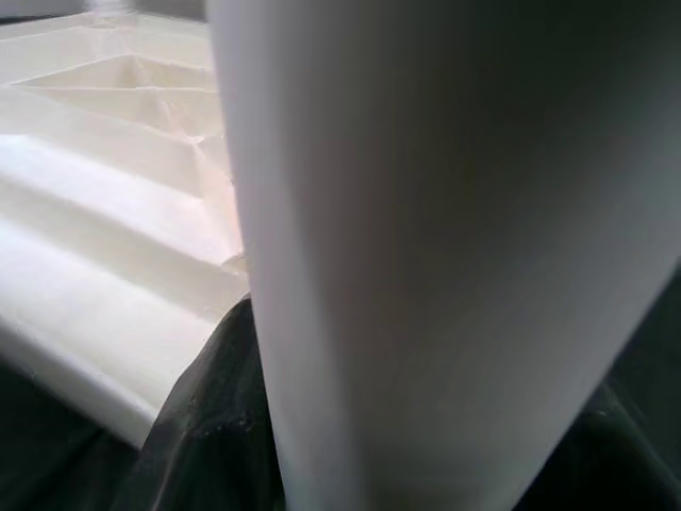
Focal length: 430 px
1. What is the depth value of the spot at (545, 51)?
It's roughly 4.2 cm from the lens.
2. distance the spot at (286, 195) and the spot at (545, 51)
Somewhere around 3.3 cm.
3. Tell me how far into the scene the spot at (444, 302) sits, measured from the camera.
That's 5.5 cm.
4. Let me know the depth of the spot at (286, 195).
It's 5.6 cm away.
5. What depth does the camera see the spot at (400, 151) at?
About 4.9 cm.
